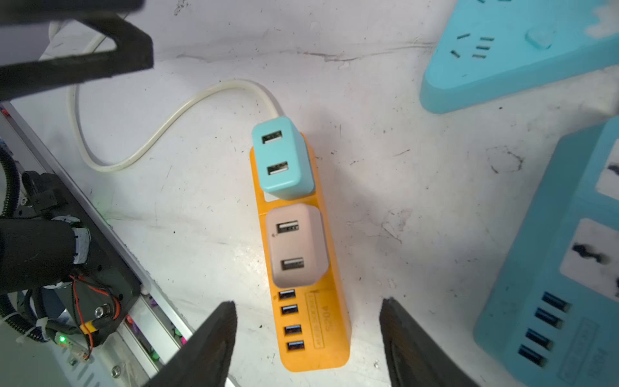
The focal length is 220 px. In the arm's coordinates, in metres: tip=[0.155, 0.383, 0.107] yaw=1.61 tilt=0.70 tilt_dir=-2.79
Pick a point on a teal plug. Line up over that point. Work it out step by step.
Teal plug: pixel (280, 148)
Spot straight below the gripper: (325, 282)
Gap right in the image: about -0.016 m
Gap up in the image: about 0.075 m
Image right, in the arm's axes = (cos(yaw), sin(yaw)) = (cos(1.61), sin(1.61)) = (-0.039, 0.999)
Image up, in the arm's axes = (-sin(yaw), cos(yaw)) = (-0.999, -0.039)
Move = gap right * image right + gap up * image up = -0.016 * (-0.039, 0.999) + 0.075 * (-0.999, -0.039) = (-0.074, -0.019) m
New position = tip + move = (0.155, 0.383) + (-0.074, -0.019) = (0.081, 0.364) m
Length of the move = sqrt((-0.074)^2 + (-0.019)^2) = 0.076 m
Already lined up (within 0.02 m)? 0.076 >= 0.02, so no
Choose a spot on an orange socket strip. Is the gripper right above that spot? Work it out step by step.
Orange socket strip: pixel (317, 348)
Spot straight below the gripper: (325, 282)
Gap right in the image: about -0.007 m
Gap up in the image: about -0.041 m
Image right, in the arm's axes = (cos(yaw), sin(yaw)) = (cos(1.61), sin(1.61)) = (-0.039, 0.999)
Image up, in the arm's axes = (-sin(yaw), cos(yaw)) = (-0.999, -0.039)
Move = gap right * image right + gap up * image up = -0.007 * (-0.039, 0.999) + (-0.041) * (-0.999, -0.039) = (0.041, -0.005) m
New position = tip + move = (0.155, 0.383) + (0.041, -0.005) = (0.196, 0.378) m
Length of the move = sqrt(0.041^2 + (-0.005)^2) = 0.041 m
Lined up (within 0.02 m)? 0.041 >= 0.02, so no
